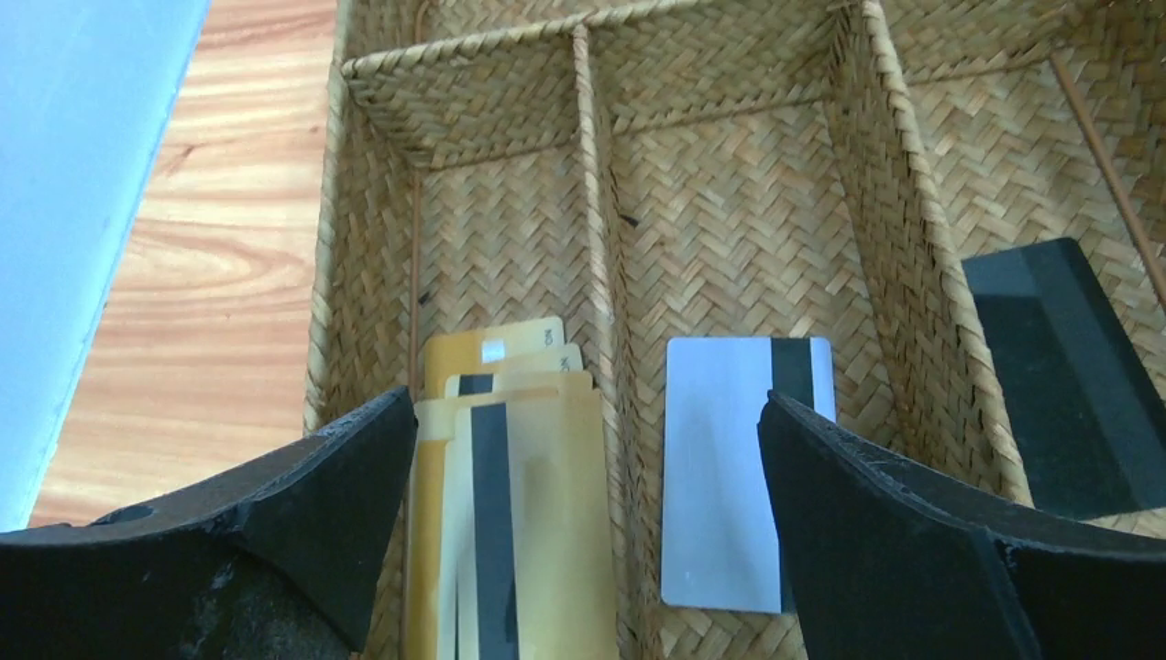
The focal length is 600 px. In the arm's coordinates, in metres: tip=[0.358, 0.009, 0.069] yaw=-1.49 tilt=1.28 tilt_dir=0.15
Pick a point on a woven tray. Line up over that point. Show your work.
Woven tray: at (641, 171)
Spot straight below the gripper: (588, 405)
Error right in the image ≈ 0.009 m
Error up in the image ≈ 0.107 m
Image right, in the arm's axes = (cos(yaw), sin(yaw)) = (cos(-1.49), sin(-1.49)) = (0.081, -0.997)
Image up, in the arm's axes = (-sin(yaw), cos(yaw)) = (0.997, 0.081)
Move = error right × image right + error up × image up = 0.009 × (0.081, -0.997) + 0.107 × (0.997, 0.081) = (0.107, 0.000) m
New position = tip + move = (0.358, 0.009) + (0.107, 0.000) = (0.465, 0.009) m
Length of the move = √(0.107² + 0.000²) = 0.107 m
Lined up already (within 0.02 m)? 0.107 ≥ 0.02, so no
